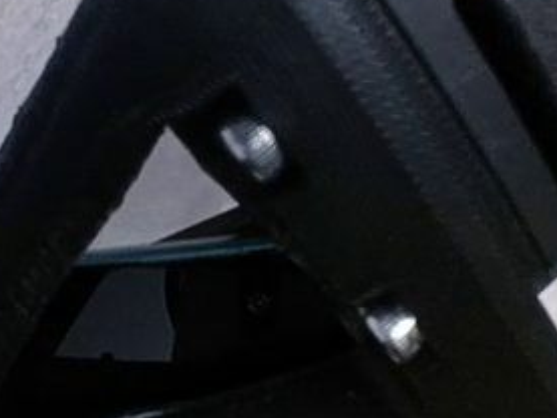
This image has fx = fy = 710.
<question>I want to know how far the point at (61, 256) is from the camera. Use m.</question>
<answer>0.062</answer>
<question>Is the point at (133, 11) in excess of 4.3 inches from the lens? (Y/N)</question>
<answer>N</answer>
